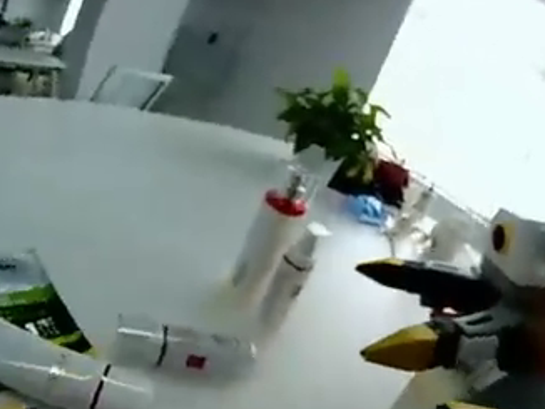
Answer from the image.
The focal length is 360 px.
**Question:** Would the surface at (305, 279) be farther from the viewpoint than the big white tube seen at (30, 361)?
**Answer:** yes

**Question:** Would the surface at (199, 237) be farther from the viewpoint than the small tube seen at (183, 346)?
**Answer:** yes

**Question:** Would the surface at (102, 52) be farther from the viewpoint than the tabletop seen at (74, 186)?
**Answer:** yes

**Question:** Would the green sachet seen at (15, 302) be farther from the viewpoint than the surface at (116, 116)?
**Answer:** no

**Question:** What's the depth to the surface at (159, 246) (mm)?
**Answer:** roughly 427 millimeters

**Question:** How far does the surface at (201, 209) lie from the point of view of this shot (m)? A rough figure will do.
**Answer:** roughly 0.59 meters

